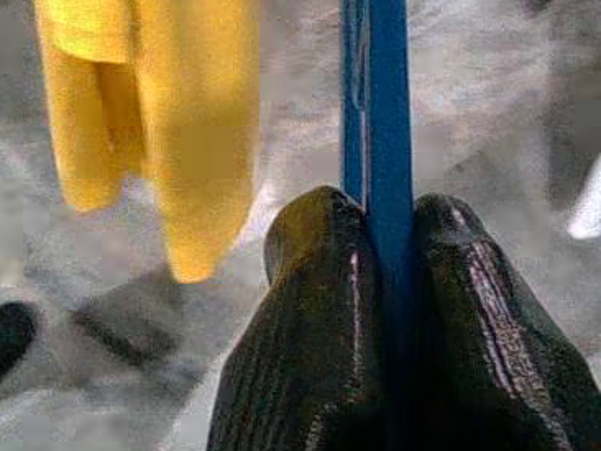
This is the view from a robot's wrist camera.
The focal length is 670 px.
Input: depth from camera for the point at (371,120)
(in centimeters)
Output: About 8.7 cm
Input: distance from camera to the point at (17,291) (centimeters)?
Output: About 78.9 cm
Input: Where along the depth axis is the point at (550,177), counting from the camera (centimeters)?
Output: About 87.4 cm
Input: Need the camera-distance difference: the point at (545,194) minus the point at (76,419). (in centimeters)
Output: About 13.1 cm
Input: From this vantage point, how far off is the point at (155,277) (centimeters)?
Output: About 79.9 cm
Input: What's the z-distance of the point at (486,102) from the camera (centimeters)?
Output: About 91.5 cm
Input: what is distance between the point at (371,120) and the point at (545,194)
(in centimeters)
Output: About 84.0 cm
